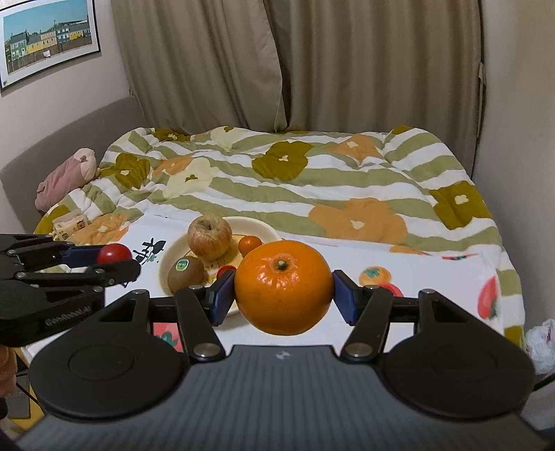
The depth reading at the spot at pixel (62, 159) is 0.97 m.
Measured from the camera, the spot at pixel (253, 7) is 0.90 m away.
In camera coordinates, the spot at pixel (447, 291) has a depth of 0.29 m.
